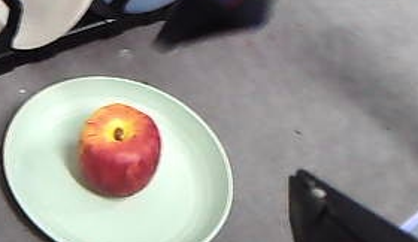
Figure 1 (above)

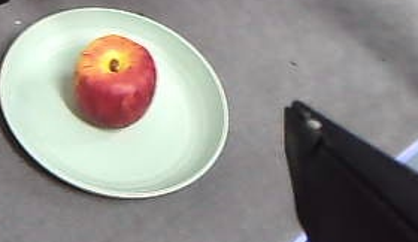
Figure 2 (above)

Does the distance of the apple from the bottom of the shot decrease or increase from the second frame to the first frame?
decrease
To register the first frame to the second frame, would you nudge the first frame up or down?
up
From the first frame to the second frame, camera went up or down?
down
